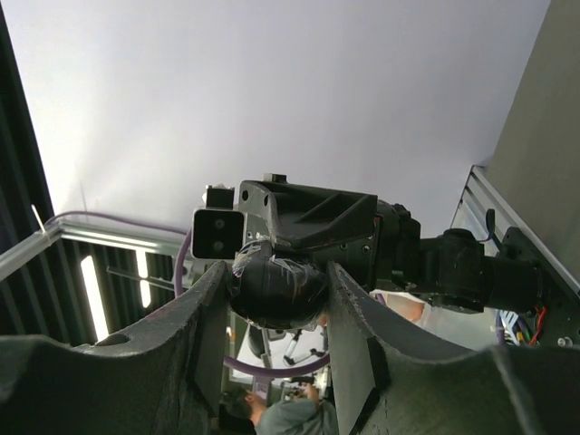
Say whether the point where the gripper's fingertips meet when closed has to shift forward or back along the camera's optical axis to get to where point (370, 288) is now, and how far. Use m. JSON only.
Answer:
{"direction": "forward", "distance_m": 0.072}

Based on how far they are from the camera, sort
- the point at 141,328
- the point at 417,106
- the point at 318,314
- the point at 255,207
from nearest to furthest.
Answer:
the point at 141,328 → the point at 318,314 → the point at 255,207 → the point at 417,106

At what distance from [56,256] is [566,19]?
308.4 cm

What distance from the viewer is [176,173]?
2.514 feet

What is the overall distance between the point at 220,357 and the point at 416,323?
85.8 cm

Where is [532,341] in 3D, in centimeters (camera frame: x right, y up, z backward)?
(27.7, -13.8, -40.2)

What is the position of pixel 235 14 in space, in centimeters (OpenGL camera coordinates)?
(-9.2, 34.7, -59.1)

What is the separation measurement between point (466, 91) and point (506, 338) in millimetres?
401

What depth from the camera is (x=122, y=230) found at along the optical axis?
86.5 centimetres

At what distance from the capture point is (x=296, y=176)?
730 mm

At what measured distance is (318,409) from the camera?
2855mm

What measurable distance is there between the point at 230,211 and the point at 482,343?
0.47 metres

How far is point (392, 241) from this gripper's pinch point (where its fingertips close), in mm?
202

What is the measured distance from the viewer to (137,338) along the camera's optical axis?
7.2 cm

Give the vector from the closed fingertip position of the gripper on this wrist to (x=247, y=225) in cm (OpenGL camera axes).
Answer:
(-2.8, 1.7, -11.8)

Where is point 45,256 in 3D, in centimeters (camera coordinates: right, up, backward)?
(-176.8, -26.3, -254.3)

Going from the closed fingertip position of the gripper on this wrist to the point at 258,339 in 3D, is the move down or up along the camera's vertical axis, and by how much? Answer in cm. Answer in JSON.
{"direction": "down", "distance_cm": 22.3}

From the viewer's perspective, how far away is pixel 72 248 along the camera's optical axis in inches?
108.04

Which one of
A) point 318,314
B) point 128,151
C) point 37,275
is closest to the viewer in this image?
point 318,314

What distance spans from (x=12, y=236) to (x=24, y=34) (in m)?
2.12

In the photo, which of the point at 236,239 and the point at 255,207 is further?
the point at 236,239

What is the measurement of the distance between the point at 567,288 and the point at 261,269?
0.39 m

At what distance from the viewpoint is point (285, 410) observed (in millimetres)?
2834

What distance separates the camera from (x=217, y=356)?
9.5 cm

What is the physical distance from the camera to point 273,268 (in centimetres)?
12.7

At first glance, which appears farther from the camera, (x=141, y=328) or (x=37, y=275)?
(x=37, y=275)

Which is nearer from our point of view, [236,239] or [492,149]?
[236,239]
